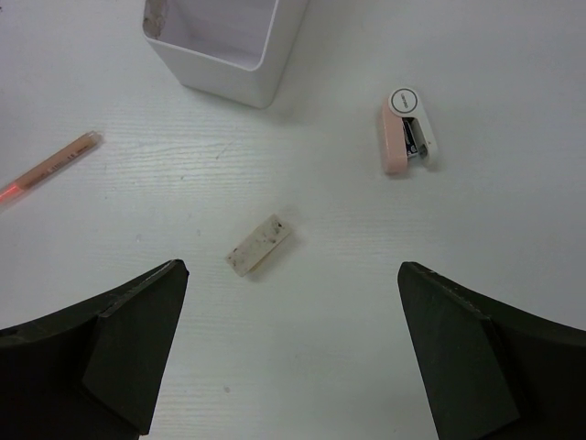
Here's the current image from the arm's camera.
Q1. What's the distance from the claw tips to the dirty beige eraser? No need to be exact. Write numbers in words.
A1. fourteen centimetres

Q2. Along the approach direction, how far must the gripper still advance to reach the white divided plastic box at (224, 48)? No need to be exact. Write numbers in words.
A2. twenty-four centimetres

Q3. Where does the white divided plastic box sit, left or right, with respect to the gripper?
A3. left

